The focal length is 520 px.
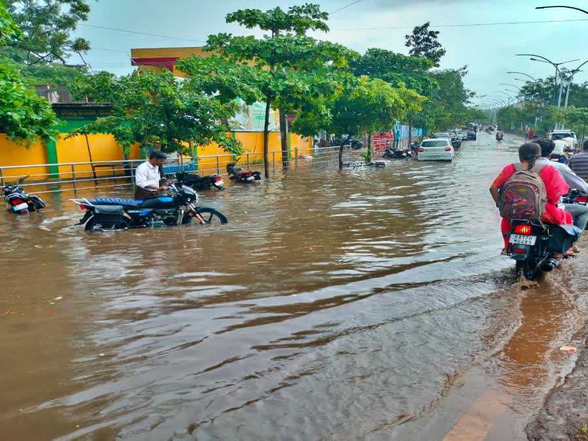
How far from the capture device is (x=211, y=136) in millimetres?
16022

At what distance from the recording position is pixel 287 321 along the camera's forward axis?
4.55 meters

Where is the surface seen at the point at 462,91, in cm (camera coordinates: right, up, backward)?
(1865, 1420, -5661)

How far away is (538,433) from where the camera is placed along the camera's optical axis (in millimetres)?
2766

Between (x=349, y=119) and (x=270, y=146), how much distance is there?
733 centimetres

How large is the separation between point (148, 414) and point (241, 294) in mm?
2300

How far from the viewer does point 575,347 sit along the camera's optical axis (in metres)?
3.94

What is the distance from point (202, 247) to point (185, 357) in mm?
3887

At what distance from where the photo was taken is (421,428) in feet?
9.42

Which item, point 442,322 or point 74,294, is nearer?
point 442,322

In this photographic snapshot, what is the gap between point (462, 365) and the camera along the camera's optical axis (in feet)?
12.0

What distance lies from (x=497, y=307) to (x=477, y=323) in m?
0.56

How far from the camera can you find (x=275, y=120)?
112ft

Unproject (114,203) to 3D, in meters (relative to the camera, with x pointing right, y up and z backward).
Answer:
(-3.09, 0.29, -9.08)

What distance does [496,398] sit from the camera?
10.4 feet

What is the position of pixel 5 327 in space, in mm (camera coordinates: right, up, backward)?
(-2407, -895, -4435)

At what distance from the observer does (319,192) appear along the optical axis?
15.3 metres

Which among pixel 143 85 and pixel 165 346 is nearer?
pixel 165 346

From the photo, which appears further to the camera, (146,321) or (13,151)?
(13,151)

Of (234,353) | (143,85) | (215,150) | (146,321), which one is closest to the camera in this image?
(234,353)

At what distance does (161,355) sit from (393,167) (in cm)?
2273

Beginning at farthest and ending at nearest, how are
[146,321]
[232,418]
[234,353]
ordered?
[146,321] > [234,353] > [232,418]

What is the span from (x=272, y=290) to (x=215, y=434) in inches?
104
